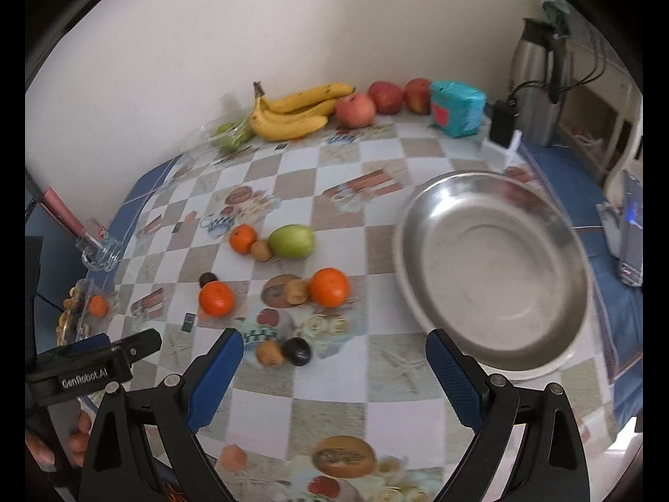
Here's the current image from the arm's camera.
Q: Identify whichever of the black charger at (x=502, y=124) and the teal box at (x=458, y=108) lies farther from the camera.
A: The teal box
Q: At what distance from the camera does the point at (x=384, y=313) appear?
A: About 21.3 cm
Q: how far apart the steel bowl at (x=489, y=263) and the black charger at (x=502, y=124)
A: About 21.1 cm
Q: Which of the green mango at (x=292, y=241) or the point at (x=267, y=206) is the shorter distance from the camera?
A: The green mango at (x=292, y=241)
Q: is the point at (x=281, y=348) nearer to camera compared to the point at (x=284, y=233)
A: Yes
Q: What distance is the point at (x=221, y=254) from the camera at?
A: About 29.7 cm
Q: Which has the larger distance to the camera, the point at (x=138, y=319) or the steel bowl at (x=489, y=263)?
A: The point at (x=138, y=319)
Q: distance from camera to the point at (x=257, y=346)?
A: About 20.3 cm
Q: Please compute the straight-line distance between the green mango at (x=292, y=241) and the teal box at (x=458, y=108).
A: About 32.9 cm
